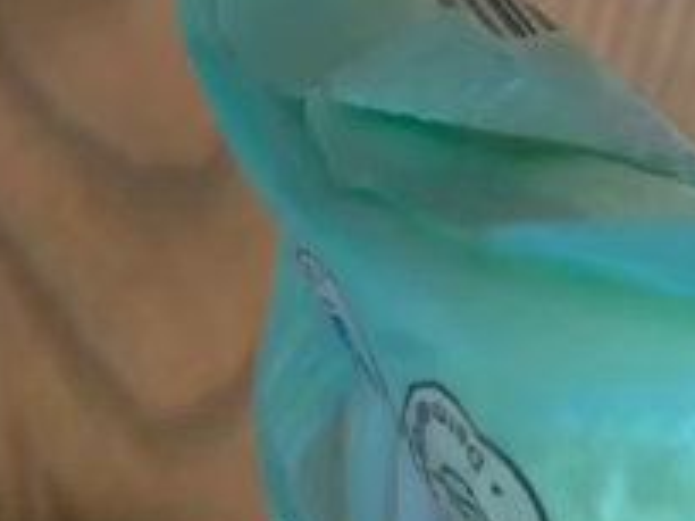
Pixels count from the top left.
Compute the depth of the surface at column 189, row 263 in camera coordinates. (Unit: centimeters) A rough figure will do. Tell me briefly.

The surface at column 189, row 263 sits 27cm from the camera.

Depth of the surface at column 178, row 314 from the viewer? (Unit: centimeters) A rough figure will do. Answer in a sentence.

The camera depth at the surface at column 178, row 314 is 28cm.

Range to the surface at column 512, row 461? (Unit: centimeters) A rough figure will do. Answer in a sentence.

Measured from the camera, the surface at column 512, row 461 is 6cm away.

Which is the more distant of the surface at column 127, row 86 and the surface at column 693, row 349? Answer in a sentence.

Out of the surface at column 127, row 86 and the surface at column 693, row 349, the one further from the camera is the surface at column 127, row 86.

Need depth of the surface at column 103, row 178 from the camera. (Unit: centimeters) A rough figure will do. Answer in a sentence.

The distance between the lens and the surface at column 103, row 178 is 25cm.

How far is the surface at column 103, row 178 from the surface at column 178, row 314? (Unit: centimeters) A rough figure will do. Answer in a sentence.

A straight line from the surface at column 103, row 178 to the surface at column 178, row 314 would be 5cm long.

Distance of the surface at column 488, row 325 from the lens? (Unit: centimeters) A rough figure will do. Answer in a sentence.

The camera sees the surface at column 488, row 325 at a depth of 6cm.

